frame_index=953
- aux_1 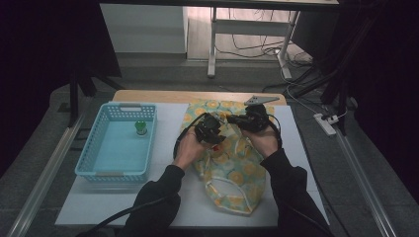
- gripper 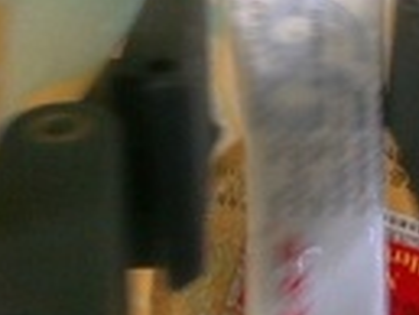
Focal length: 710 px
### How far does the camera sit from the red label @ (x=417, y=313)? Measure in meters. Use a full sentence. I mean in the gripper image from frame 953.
The picture puts the red label @ (x=417, y=313) at a depth of 0.121 m.

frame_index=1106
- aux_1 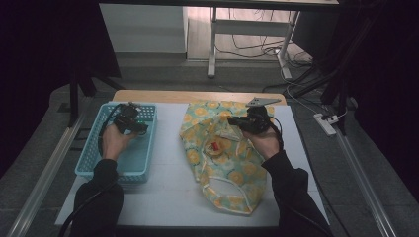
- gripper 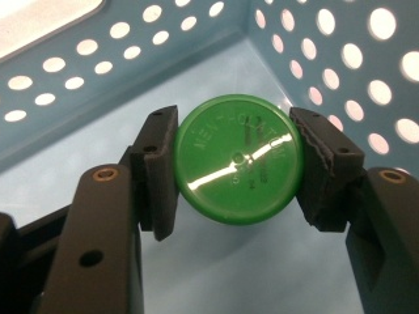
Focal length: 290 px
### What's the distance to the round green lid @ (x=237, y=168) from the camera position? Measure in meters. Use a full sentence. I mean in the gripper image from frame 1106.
The round green lid @ (x=237, y=168) appears at a camera distance of 0.077 m.

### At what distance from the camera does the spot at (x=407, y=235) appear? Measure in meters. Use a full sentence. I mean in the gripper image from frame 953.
In camera coordinates, the spot at (x=407, y=235) has a depth of 0.123 m.

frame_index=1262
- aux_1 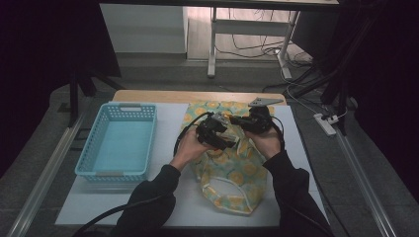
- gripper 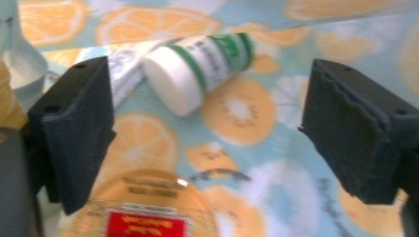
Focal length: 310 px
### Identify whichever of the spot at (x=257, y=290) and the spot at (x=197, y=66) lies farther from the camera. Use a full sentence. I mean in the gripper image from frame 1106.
Of the spot at (x=257, y=290) and the spot at (x=197, y=66), the more distant from the viewpoint is the spot at (x=197, y=66).

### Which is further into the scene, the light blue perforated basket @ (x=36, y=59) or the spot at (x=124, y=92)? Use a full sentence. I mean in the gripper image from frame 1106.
Measured from the camera, the farther of the light blue perforated basket @ (x=36, y=59) and the spot at (x=124, y=92) is the spot at (x=124, y=92).

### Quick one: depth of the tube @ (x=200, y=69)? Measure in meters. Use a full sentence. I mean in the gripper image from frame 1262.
Judging by eye, the tube @ (x=200, y=69) is 0.170 m from the camera.

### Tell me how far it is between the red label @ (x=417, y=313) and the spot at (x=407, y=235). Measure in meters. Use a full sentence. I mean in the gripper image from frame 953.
The red label @ (x=417, y=313) and the spot at (x=407, y=235) are 0.013 m apart.

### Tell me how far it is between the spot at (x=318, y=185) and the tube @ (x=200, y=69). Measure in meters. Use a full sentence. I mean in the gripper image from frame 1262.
The actual distance between the spot at (x=318, y=185) and the tube @ (x=200, y=69) is close to 0.094 m.

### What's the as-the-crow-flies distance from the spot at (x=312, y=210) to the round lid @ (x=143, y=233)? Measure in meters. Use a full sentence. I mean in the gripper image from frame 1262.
The round lid @ (x=143, y=233) lies at a distance from the spot at (x=312, y=210) of about 0.094 m.

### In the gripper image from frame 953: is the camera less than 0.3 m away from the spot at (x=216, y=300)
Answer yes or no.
Yes

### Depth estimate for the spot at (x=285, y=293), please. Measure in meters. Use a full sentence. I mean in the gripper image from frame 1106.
Relative to the camera, the spot at (x=285, y=293) sits at a depth of 0.127 m.

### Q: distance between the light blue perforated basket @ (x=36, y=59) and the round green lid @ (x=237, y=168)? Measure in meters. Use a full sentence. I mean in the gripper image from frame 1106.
In the real scene, the light blue perforated basket @ (x=36, y=59) and the round green lid @ (x=237, y=168) are separated by 0.093 m, point to point.

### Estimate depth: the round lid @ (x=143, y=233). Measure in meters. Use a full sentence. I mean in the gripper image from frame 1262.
The camera is separated from the round lid @ (x=143, y=233) by 0.142 m.

